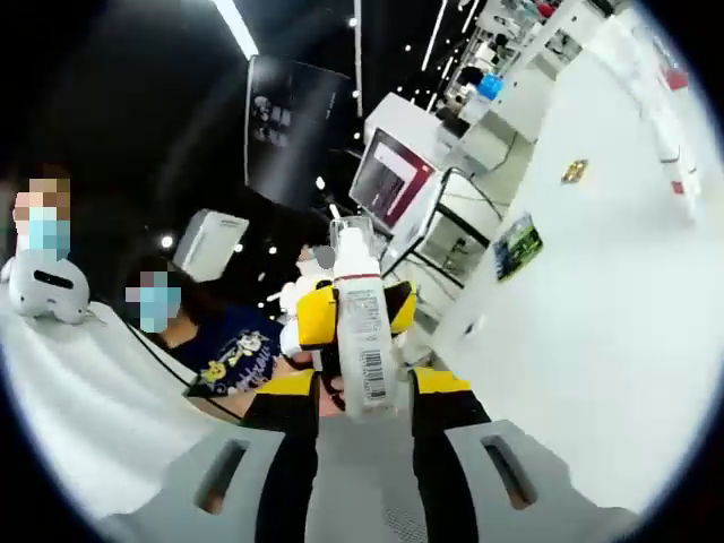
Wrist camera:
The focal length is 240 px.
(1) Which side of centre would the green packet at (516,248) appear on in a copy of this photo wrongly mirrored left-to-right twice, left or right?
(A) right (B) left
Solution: A
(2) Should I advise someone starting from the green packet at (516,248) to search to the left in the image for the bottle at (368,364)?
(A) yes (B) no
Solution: A
